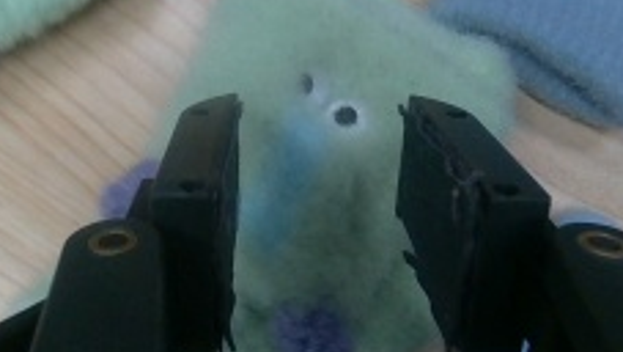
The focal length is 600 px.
Operator: What's the z-distance of the spot at x=410, y=191 from the camera? Answer in mm.
Robot: 98 mm
Operator: camera to the spot at x=492, y=281 longer than camera to the spot at x=311, y=45?
Robot: no
Operator: distance camera the spot at x=336, y=94
Answer in mm.
Robot: 129 mm
Operator: Measure the spot at x=130, y=97 to the spot at x=410, y=191, straight line. Answer in mm.
Robot: 78 mm
Operator: Depth to the spot at x=536, y=89, please. Answer in mm.
Robot: 148 mm
Operator: Compute the depth of the spot at x=207, y=26 in camera coordinates. Answer in mm.
Robot: 147 mm
Operator: Range to the spot at x=130, y=97? Answer in mm.
Robot: 143 mm
